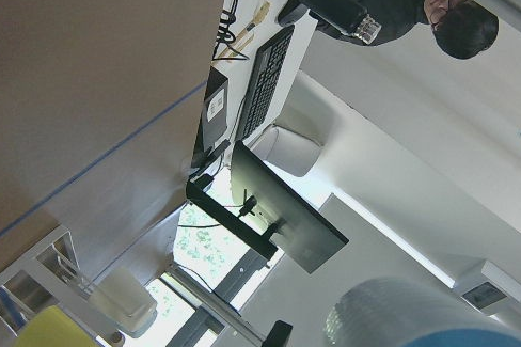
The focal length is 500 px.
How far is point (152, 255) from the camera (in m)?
1.207
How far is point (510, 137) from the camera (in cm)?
239.6
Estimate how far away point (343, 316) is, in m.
0.181
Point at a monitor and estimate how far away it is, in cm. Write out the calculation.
Pixel: (299, 231)
Edges: (230, 168), (328, 258)
Size in pixels = √((328 − 230)² + (258 − 168)²) = 133 px
Physical size ≈ 31.2 cm
Depth = focal length × physical size ÷ size in pixels = 500 × 31.2 ÷ 133 = 117.3 cm
